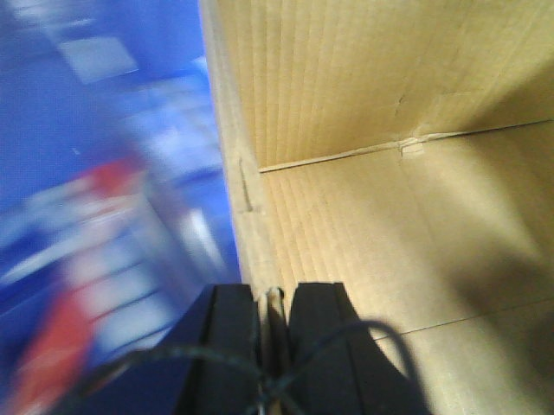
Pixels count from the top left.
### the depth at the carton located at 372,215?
Looks like 324 millimeters.

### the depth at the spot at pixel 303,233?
Looks like 316 millimeters.

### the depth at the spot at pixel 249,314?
Looks like 91 millimeters.

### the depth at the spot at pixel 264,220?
Looks like 112 millimeters.

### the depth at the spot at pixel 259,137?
Looks like 307 millimeters.

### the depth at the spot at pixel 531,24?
Looks like 273 millimeters.

